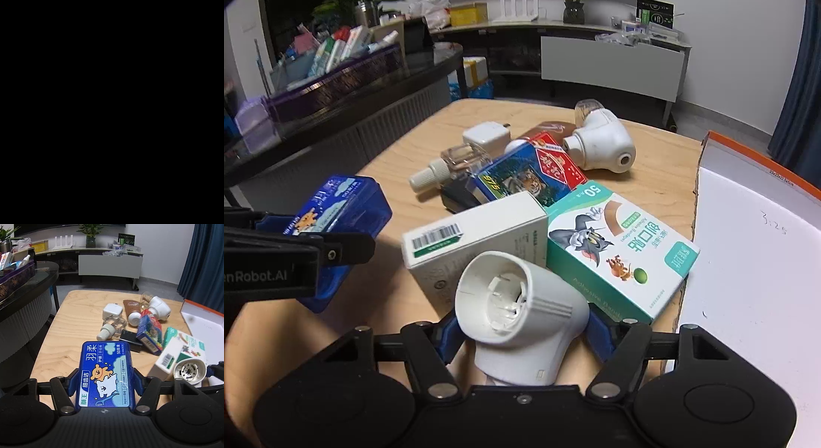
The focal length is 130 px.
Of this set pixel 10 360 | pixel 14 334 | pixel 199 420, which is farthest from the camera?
pixel 10 360

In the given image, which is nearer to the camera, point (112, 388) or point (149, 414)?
point (149, 414)

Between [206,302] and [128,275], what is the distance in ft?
3.081

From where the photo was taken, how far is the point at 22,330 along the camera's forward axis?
1.195ft

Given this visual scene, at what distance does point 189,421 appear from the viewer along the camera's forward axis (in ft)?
0.137

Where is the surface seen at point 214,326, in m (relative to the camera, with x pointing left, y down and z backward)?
(-0.381, -0.038, -0.362)

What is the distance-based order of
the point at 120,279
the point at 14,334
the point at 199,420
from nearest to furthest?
the point at 199,420 → the point at 14,334 → the point at 120,279

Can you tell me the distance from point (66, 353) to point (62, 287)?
4.193 feet

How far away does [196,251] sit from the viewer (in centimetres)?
107.3

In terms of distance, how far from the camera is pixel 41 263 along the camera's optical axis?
0.543 m

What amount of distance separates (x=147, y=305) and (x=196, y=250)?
1.576 m

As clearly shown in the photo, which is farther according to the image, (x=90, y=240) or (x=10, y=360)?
(x=90, y=240)

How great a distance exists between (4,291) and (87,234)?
122.3 centimetres

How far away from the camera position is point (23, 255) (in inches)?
14.22

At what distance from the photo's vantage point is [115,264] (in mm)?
1081

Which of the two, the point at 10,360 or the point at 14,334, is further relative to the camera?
the point at 10,360

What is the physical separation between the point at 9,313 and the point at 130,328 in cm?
30.3

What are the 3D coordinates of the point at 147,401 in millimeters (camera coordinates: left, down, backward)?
(-22, 39, -67)

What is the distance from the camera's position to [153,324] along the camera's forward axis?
0.856 ft

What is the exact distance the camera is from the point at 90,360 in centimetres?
13.7

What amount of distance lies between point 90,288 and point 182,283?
1.247m

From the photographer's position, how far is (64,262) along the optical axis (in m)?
1.130

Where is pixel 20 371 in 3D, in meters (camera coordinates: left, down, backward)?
(0.420, 0.162, -0.465)
